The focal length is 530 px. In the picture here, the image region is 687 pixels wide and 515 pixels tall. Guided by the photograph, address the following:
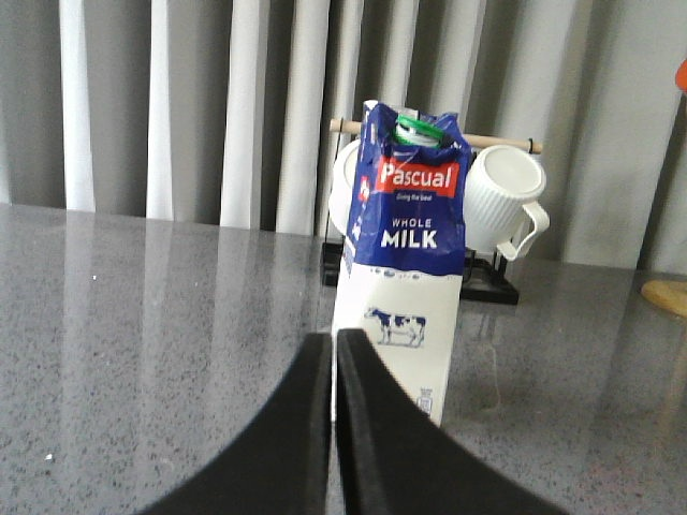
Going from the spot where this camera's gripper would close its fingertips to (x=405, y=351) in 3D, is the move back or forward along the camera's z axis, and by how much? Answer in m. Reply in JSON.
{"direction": "forward", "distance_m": 0.209}

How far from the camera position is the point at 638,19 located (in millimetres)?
725

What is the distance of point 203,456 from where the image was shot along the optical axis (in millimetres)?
299

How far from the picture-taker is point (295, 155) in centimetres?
73.9

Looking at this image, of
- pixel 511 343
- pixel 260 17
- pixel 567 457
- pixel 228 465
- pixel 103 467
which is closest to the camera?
pixel 228 465

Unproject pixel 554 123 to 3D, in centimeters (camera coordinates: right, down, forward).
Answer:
(30.0, -16.0, 75.9)

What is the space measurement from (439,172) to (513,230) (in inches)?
11.61

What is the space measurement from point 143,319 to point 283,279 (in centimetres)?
17.1

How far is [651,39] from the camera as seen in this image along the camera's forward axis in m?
0.725

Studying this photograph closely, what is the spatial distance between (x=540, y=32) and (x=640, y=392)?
490 millimetres

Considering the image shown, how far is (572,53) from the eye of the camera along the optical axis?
735 millimetres

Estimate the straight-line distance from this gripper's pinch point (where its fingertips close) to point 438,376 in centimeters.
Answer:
23.0

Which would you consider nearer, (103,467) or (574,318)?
(103,467)

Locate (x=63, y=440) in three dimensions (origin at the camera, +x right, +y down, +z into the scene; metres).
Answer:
(-0.157, 0.115, 0.300)

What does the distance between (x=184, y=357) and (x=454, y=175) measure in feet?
0.793

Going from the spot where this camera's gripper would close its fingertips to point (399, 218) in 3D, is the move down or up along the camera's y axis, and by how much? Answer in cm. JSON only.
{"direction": "up", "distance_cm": 4.3}

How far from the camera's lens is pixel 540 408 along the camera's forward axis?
389mm

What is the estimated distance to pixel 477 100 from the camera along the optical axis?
764 mm

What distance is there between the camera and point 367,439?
7.2 centimetres

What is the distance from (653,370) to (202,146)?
608mm

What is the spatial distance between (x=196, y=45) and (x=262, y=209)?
0.784ft

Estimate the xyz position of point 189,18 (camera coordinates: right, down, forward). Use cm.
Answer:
(-20.2, -28.5, 70.0)

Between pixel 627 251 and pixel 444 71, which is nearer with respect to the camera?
pixel 444 71

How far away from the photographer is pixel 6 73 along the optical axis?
724 mm

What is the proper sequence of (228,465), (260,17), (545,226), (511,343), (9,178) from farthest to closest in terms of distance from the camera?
1. (9,178)
2. (260,17)
3. (545,226)
4. (511,343)
5. (228,465)

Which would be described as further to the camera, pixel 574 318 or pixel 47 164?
pixel 47 164

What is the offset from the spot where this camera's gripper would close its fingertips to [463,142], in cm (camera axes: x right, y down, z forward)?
(7.0, -8.7, 19.1)
